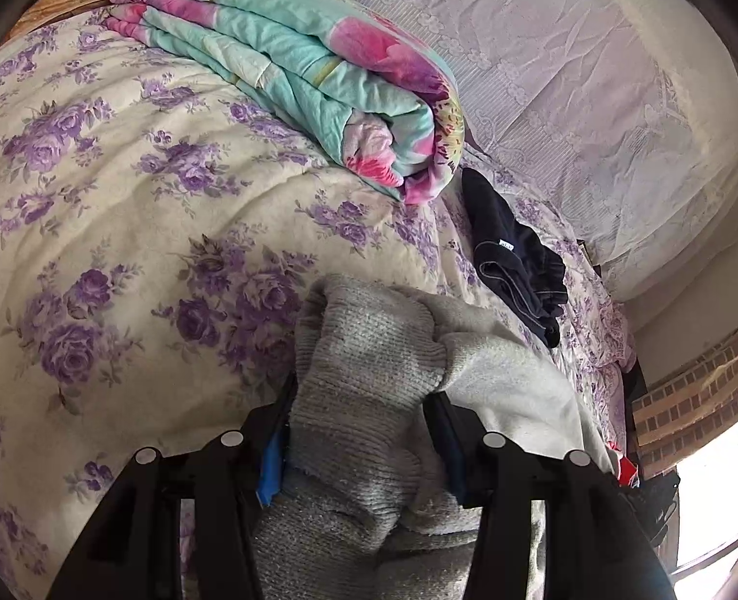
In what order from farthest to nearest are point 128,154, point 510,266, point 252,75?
point 510,266, point 252,75, point 128,154

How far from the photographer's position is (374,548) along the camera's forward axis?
70mm

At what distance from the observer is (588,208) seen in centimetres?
55.3

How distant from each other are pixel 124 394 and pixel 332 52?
0.256 m

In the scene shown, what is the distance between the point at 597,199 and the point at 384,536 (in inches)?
30.46

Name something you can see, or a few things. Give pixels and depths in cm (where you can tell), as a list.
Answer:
- floral bedspread (120, 223): 8.9 cm
- window (715, 482)

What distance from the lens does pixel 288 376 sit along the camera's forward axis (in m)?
0.111

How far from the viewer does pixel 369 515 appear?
0.074m

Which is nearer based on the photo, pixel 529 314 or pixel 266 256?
pixel 266 256

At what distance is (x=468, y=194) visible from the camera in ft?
1.377

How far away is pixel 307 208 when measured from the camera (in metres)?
0.172

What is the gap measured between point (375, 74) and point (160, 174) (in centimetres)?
17.3

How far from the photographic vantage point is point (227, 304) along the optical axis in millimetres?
113

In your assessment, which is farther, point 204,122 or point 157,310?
point 204,122

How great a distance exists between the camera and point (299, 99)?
0.625 feet

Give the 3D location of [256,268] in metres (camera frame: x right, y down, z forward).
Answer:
(-0.051, -0.015, 0.130)

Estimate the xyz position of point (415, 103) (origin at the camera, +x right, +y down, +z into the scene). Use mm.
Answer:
(36, -149, 190)

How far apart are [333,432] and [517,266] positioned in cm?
32.7
